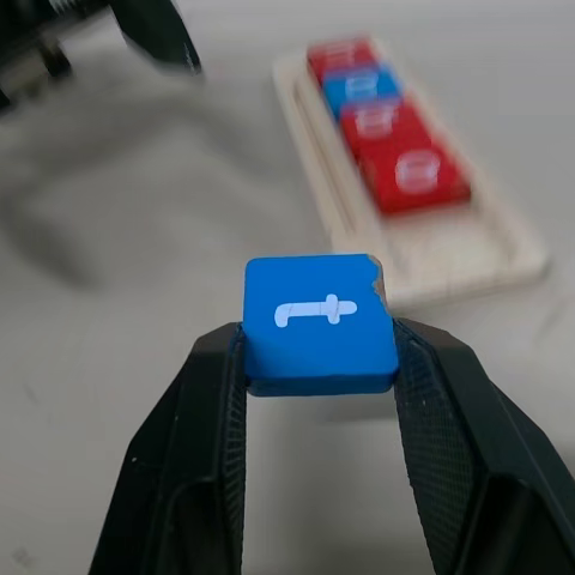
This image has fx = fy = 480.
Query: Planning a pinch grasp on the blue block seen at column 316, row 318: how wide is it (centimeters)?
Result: 3.0
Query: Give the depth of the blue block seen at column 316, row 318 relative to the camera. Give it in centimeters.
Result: 9.7
